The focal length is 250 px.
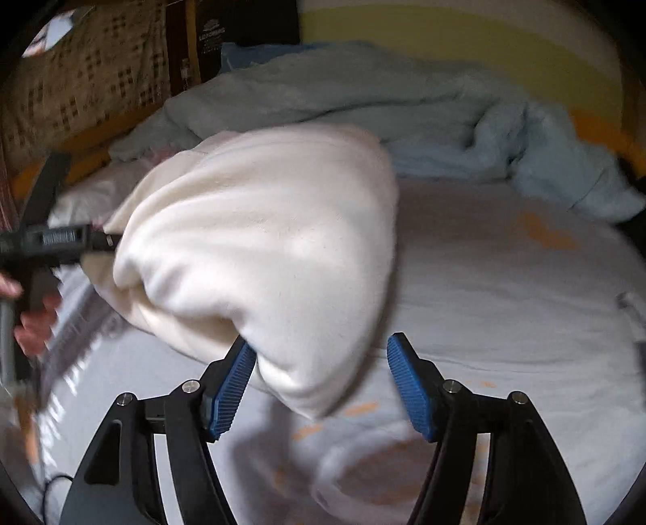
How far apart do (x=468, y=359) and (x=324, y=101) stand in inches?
21.26

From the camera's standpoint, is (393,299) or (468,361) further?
(393,299)

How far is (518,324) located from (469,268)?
0.267ft

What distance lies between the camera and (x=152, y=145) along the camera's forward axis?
1.868 feet

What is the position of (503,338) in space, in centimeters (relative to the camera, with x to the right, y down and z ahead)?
(14.2, 5.3, 15.0)

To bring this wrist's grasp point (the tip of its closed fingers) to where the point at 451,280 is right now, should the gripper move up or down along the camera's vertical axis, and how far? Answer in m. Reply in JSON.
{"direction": "up", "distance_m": 0.027}

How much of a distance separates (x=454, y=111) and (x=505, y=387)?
0.55m

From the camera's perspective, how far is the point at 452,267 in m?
0.23

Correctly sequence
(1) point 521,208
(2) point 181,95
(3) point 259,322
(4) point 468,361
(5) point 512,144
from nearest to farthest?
(3) point 259,322
(4) point 468,361
(1) point 521,208
(5) point 512,144
(2) point 181,95

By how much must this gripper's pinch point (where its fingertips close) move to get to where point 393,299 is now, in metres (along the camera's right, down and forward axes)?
(0.060, -0.011, 0.078)

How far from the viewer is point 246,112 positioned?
49.4 cm

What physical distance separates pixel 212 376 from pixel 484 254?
0.921ft

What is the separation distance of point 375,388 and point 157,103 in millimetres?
1249

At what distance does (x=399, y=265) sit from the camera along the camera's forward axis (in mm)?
239

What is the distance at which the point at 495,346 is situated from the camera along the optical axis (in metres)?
0.15

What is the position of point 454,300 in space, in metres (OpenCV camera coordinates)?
(0.115, 0.025, 0.191)

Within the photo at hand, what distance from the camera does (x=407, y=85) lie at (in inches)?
16.44

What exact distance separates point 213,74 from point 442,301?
4.161 ft

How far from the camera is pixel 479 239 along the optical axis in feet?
0.86

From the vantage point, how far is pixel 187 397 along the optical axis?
0.06 metres

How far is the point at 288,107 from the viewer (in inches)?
18.36

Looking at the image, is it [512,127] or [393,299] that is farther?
[512,127]

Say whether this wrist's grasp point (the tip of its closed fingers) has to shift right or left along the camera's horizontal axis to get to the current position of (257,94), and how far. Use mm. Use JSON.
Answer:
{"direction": "left", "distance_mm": 159}

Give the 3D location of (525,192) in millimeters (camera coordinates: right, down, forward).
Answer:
(446, -172, 383)

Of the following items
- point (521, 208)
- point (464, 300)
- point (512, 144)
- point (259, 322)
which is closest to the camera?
point (259, 322)

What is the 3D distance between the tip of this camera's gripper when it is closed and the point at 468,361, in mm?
104

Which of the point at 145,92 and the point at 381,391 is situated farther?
the point at 145,92
